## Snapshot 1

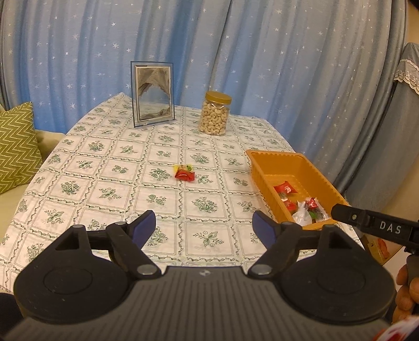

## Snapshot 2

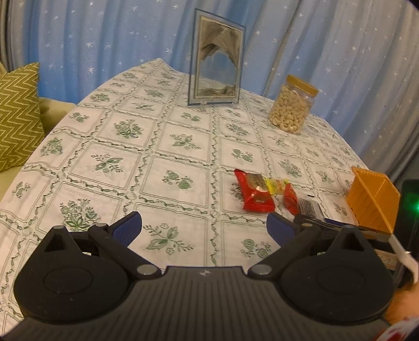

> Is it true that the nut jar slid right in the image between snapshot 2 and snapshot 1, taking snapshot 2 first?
no
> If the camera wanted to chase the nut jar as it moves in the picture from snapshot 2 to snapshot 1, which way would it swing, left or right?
left
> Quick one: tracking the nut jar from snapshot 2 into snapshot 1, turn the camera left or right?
left
